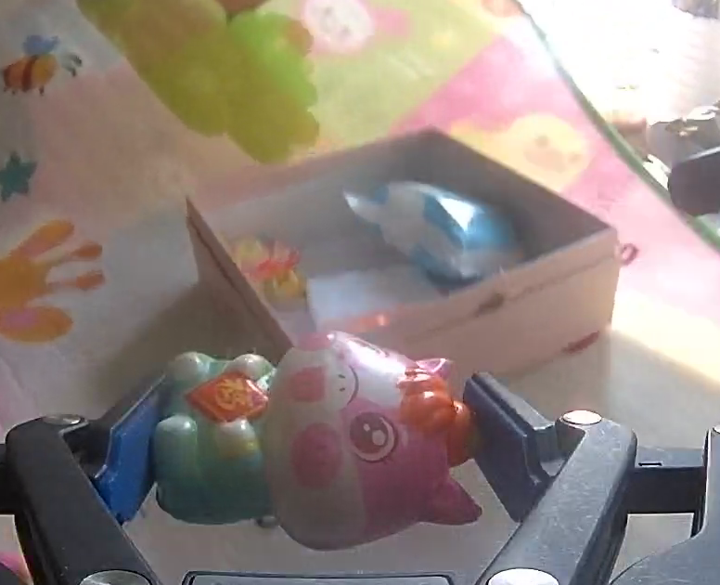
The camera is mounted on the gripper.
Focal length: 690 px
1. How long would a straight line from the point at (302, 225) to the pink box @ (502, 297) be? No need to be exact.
approximately 0.19 m
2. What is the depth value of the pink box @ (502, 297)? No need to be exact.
approximately 0.35 m
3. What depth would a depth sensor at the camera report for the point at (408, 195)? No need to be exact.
approximately 0.45 m
